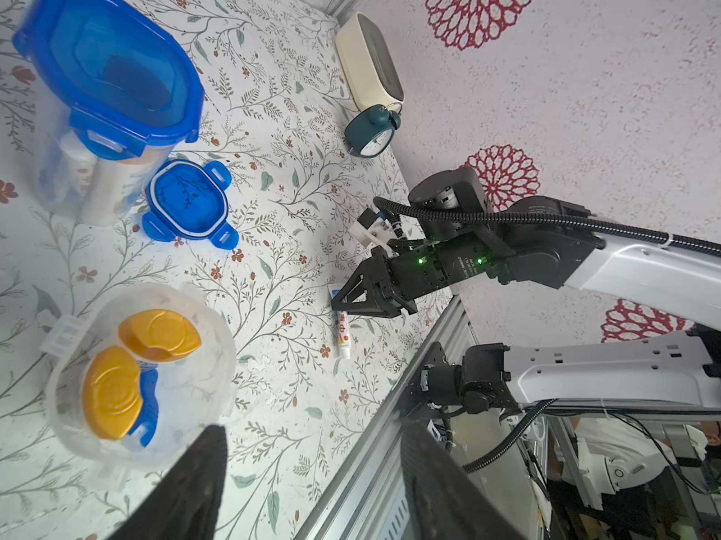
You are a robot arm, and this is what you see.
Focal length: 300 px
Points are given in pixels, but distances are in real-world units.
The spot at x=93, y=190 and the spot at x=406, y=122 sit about seven hundred twenty-eight millimetres from each other.
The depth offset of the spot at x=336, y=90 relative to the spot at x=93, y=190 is four hundred eight millimetres.
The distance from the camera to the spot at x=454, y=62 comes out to six hundred ninety-six millimetres.
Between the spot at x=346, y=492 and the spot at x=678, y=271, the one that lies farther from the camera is the spot at x=346, y=492.
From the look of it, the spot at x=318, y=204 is four hundred sixty-five millimetres from the camera.
